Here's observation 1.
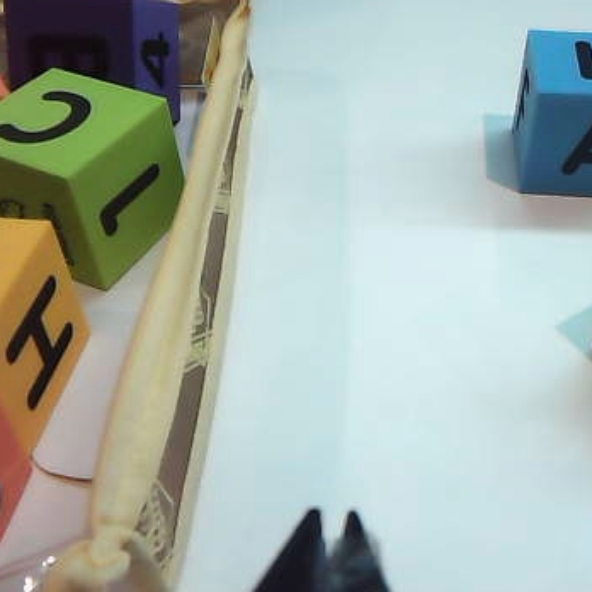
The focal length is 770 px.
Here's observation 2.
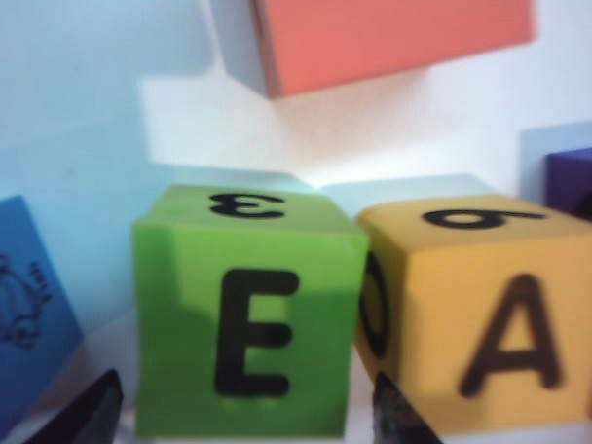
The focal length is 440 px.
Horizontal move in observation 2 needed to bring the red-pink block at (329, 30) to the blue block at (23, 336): left.
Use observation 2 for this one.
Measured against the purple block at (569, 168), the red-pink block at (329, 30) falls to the left in the image.
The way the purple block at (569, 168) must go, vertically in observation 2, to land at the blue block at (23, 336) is down.
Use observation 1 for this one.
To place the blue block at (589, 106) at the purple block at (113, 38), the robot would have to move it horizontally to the left in the image.
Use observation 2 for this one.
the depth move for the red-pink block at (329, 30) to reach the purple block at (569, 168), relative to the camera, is farther
